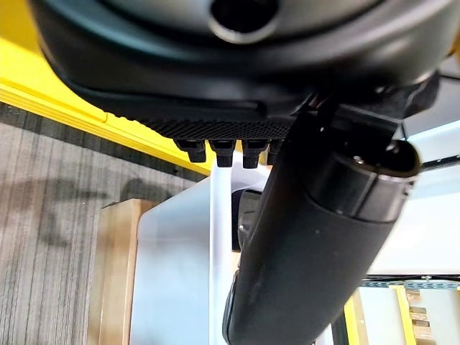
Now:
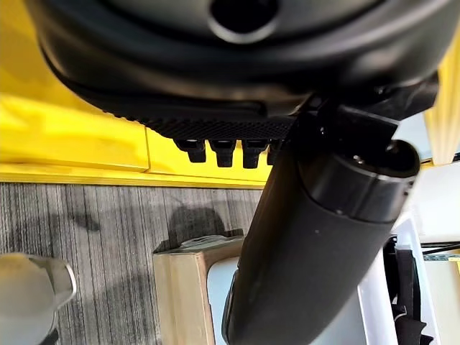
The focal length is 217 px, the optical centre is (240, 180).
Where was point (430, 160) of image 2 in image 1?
hidden
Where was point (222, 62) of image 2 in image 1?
on the gripper
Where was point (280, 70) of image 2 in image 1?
on the gripper
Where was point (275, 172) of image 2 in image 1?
on the gripper
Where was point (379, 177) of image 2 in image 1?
on the gripper
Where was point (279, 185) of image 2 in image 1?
on the gripper
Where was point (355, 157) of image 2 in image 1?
on the gripper
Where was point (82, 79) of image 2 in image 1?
on the gripper
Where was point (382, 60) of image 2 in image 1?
on the gripper
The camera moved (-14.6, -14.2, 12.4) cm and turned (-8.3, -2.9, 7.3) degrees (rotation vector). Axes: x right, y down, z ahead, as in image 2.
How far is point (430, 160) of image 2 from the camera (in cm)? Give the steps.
Same point in image 1: hidden, so can't triangulate
Depth by eye: about 79.4 cm
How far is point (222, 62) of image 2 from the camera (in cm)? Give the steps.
Same point in image 1: it moves with the camera, so can't triangulate
Depth by eye: about 4.8 cm
